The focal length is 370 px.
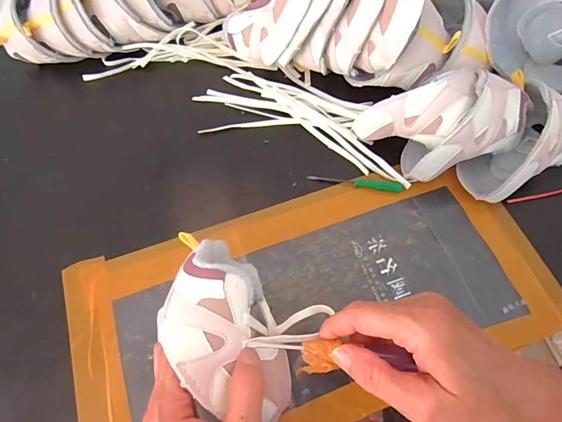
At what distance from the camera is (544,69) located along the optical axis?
40.5cm

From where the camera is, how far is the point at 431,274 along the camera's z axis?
348mm

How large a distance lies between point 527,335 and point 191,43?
511 mm

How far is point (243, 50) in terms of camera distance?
1.439 feet

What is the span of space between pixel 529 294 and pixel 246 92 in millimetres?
374

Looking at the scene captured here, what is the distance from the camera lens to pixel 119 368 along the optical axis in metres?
0.325

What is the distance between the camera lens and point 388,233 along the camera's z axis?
0.368m

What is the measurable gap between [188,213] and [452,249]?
0.884 ft

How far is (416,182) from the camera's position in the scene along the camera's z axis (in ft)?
1.275

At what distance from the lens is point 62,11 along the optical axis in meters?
0.444

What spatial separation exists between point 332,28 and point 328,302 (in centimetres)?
27.9

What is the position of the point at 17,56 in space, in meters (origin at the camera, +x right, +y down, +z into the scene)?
(-0.346, -0.203, 0.487)

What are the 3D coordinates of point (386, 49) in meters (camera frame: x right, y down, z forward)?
(0.106, -0.162, 0.368)

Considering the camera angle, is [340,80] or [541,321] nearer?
[541,321]

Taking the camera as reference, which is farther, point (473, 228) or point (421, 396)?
point (473, 228)

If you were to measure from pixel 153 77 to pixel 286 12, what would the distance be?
200 millimetres

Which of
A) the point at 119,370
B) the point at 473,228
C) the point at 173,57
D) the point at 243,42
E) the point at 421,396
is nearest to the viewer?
the point at 421,396

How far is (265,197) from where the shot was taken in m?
0.401

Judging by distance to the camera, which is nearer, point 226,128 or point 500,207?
point 500,207

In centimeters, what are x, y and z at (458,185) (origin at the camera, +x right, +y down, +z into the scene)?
(18.7, -2.7, 38.8)

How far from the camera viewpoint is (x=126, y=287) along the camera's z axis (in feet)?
1.165

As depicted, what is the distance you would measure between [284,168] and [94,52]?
0.300m

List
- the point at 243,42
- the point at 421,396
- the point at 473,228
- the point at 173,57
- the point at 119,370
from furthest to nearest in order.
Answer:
1. the point at 173,57
2. the point at 243,42
3. the point at 473,228
4. the point at 119,370
5. the point at 421,396
